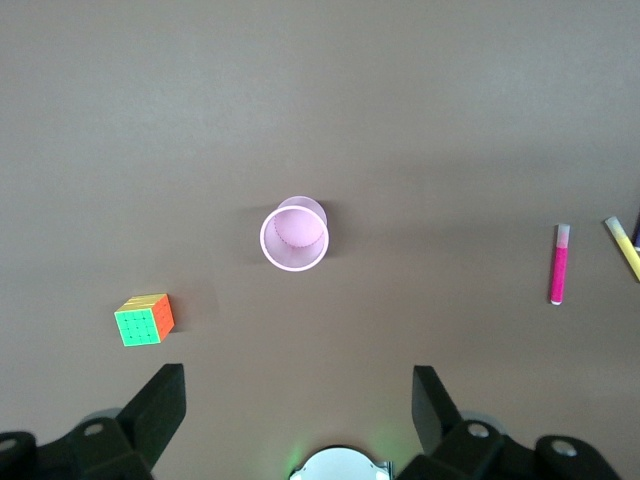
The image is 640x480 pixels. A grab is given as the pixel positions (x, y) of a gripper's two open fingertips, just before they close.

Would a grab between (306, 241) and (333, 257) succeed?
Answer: Yes

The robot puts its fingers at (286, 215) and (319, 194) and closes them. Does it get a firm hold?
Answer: No

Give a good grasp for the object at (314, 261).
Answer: [[306, 239], [331, 263]]

